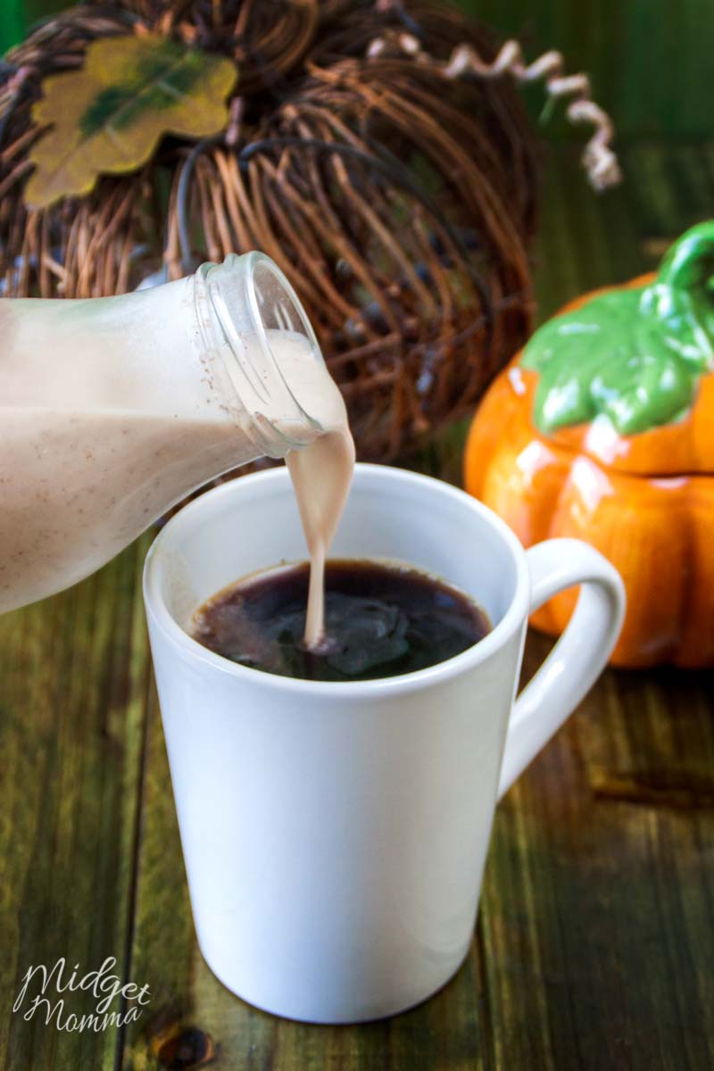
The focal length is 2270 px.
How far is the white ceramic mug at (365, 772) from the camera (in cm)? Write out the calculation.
Edges: (368, 464), (368, 1022)
True size ≈ 14.3 cm
Size in pixels = 1022 − 464 = 558 px
Depth = focal length × true size ÷ size in pixels = 2270 × 14.3 ÷ 558 = 58.2 cm
